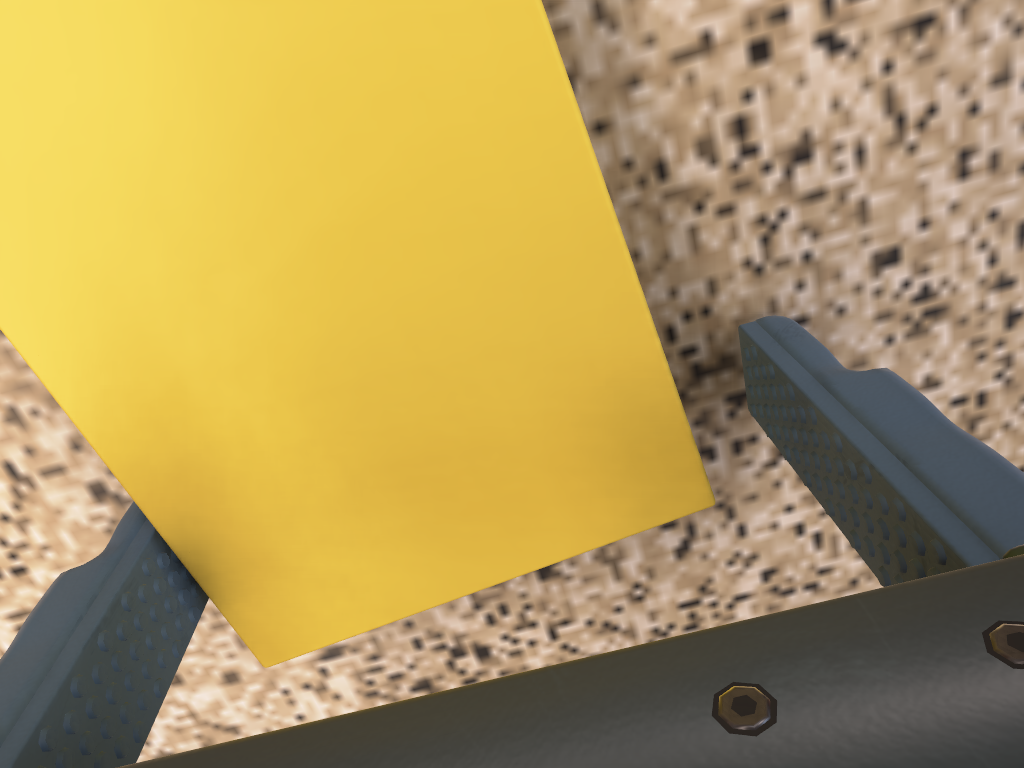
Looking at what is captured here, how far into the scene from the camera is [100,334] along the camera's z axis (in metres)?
0.110

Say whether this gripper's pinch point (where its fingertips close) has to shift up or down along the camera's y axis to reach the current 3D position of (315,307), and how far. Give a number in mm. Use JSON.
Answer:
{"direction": "up", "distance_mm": 22}

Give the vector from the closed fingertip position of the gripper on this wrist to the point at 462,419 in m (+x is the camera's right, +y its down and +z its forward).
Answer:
(-0.001, -0.005, -0.032)

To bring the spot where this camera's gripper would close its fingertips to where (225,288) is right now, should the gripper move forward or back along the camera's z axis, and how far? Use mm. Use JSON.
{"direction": "back", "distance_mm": 44}

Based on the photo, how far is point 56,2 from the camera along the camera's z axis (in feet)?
0.301

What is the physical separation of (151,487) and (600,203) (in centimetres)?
8.5

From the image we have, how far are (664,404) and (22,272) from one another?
0.320 ft

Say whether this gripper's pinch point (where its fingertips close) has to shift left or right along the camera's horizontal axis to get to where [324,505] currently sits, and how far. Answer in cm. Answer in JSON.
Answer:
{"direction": "left", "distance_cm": 2.4}

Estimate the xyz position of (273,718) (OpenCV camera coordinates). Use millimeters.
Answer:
(-60, 84, 188)

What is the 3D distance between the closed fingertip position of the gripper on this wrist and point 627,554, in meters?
0.049

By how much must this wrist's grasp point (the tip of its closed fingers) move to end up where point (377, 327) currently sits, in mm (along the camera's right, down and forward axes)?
(-13, -19, -40)

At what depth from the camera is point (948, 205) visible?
140 millimetres

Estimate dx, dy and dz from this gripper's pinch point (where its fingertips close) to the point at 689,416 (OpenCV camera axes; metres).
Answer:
(0.045, -0.004, 0.005)

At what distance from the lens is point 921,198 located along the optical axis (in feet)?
0.458

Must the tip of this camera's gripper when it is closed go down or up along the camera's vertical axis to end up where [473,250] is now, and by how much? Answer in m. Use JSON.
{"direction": "up", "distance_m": 0.030}

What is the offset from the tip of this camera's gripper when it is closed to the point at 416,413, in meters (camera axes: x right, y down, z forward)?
(-0.008, -0.006, -0.033)

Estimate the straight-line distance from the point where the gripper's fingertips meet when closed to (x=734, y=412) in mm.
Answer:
55

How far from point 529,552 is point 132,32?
9.8cm

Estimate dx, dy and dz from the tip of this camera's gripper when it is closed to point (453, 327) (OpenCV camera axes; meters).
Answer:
(-0.001, -0.019, -0.039)

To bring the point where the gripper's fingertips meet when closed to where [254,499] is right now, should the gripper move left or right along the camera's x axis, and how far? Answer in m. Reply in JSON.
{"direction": "left", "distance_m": 0.036}
